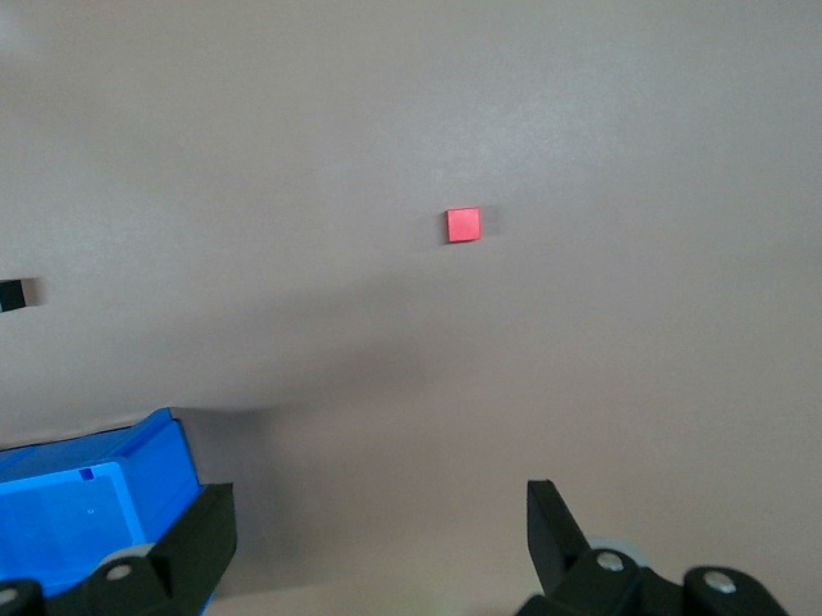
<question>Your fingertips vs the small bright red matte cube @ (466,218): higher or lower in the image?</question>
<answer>lower</answer>
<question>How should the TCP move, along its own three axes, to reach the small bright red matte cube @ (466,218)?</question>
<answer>right by 73 mm, up by 115 mm, forward by 406 mm</answer>
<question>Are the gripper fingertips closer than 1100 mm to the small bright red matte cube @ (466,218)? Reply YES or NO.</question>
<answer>YES</answer>
